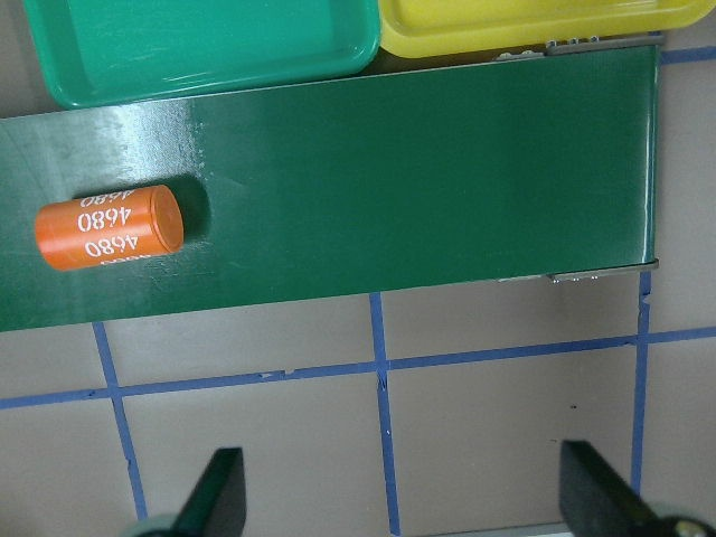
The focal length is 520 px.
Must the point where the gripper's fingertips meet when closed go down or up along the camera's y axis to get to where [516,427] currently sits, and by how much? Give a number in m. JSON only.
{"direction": "down", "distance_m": 0.094}

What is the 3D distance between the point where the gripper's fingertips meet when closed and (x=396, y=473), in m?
0.374

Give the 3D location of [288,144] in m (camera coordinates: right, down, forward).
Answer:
(-0.049, -0.085, 0.356)

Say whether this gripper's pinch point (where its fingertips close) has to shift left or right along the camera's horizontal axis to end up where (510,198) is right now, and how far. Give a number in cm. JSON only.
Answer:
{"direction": "right", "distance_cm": 9.4}

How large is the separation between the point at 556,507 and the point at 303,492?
0.828 ft

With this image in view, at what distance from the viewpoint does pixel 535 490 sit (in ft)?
1.684

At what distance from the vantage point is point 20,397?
1.568ft

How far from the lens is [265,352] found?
469 millimetres

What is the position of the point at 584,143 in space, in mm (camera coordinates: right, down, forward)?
(154, -86, 357)

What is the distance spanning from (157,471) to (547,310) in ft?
1.303

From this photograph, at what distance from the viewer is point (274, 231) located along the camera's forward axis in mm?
371

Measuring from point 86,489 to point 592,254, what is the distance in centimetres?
50.6

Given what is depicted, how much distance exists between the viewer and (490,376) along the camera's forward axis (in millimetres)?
479

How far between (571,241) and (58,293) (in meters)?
0.374

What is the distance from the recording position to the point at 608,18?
1.223 feet

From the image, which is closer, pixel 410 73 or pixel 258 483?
pixel 410 73

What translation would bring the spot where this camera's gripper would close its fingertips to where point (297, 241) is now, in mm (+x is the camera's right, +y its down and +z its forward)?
(-57, -77, 212)

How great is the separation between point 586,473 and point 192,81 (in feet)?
1.230

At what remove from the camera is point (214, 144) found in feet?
1.171

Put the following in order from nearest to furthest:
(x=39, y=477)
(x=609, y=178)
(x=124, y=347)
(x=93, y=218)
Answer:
(x=93, y=218) < (x=609, y=178) < (x=124, y=347) < (x=39, y=477)

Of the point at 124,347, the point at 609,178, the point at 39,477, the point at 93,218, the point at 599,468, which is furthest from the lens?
the point at 39,477

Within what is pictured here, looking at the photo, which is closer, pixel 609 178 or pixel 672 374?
pixel 609 178

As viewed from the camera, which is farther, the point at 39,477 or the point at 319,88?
the point at 39,477

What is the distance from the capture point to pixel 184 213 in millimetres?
369

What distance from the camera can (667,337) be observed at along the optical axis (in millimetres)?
471

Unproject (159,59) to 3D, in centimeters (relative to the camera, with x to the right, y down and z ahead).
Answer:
(-15.4, -16.1, 40.0)

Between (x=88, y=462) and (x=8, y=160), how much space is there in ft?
0.971
